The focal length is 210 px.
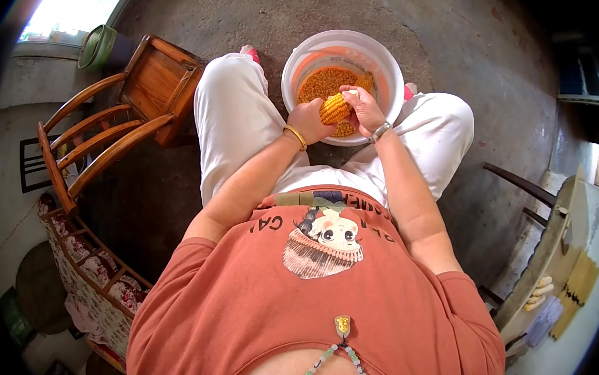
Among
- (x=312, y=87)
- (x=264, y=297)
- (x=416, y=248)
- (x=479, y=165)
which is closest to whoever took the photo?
(x=264, y=297)

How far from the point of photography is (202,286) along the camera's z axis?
18.9cm

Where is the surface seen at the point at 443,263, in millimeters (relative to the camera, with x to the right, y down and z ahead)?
(216, 111, 249)

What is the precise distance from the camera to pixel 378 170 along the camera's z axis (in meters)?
0.427

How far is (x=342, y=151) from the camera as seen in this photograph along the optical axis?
87.9 centimetres

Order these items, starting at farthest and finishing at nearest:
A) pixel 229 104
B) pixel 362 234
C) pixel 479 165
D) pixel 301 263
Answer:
1. pixel 479 165
2. pixel 229 104
3. pixel 362 234
4. pixel 301 263

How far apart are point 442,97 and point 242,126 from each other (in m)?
0.431

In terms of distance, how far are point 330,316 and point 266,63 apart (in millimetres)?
896

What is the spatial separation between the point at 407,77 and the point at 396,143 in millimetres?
638

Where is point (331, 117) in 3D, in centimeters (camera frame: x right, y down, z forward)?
(6.5, -14.3, 41.4)

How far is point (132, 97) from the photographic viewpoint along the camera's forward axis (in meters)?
0.525

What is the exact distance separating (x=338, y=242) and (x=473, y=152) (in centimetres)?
107.0

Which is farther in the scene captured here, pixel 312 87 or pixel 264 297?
pixel 312 87

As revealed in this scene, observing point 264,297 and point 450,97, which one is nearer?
point 264,297

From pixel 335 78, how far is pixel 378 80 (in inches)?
7.44

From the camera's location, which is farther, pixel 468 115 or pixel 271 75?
pixel 271 75

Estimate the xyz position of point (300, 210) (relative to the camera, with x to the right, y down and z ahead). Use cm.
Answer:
(0.2, 3.2, 29.2)

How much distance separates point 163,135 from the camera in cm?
54.3

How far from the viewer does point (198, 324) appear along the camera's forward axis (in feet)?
0.492

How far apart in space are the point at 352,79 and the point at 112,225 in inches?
66.72

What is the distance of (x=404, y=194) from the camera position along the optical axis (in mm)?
349

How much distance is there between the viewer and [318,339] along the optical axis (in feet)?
0.482

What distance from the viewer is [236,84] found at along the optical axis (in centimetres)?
34.7
